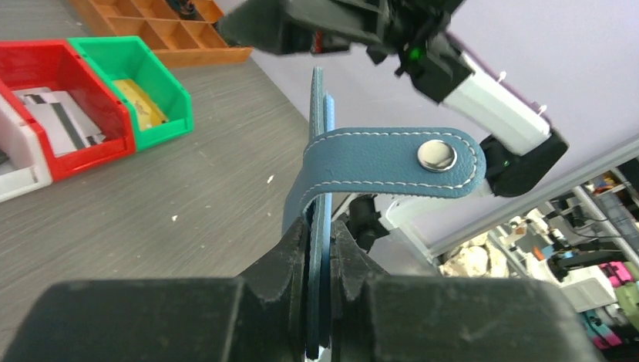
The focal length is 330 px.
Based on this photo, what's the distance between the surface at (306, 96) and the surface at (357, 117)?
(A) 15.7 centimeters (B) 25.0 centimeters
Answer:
A
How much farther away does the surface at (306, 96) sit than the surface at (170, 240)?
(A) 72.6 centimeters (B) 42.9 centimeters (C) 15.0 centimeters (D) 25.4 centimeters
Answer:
B
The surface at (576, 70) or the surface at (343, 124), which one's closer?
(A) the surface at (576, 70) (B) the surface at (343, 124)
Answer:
A
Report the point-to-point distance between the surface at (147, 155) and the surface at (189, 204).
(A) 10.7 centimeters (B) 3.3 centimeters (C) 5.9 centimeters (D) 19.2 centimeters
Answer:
A
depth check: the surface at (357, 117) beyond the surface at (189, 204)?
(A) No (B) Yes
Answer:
B
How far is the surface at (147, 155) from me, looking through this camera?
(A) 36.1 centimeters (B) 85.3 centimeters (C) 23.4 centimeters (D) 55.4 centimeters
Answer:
D
